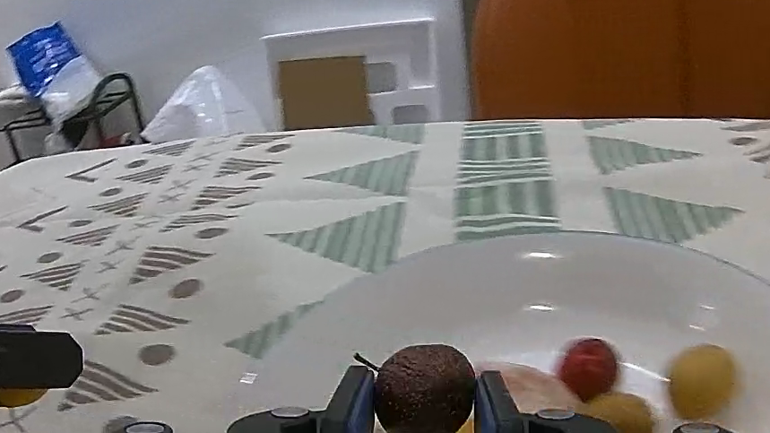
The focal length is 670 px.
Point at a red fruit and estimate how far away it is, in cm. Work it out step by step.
Position in the image: (586, 366)
Opposite edges: (570, 388), (610, 346)
Apparent size = √((610 − 570)² + (388 − 346)²) = 58 px
Actual size ≈ 2.1 cm
Distance from the camera = focal length × actual size ÷ apparent size = 670 × 2.1 ÷ 58 = 24.3 cm
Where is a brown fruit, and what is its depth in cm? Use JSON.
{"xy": [427, 382], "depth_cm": 13.2}
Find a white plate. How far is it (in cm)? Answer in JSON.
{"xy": [511, 297], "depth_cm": 27.0}
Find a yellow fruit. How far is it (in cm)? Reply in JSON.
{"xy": [701, 374], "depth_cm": 21.5}
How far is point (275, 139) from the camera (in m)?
0.521
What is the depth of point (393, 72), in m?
1.727
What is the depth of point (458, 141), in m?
0.475
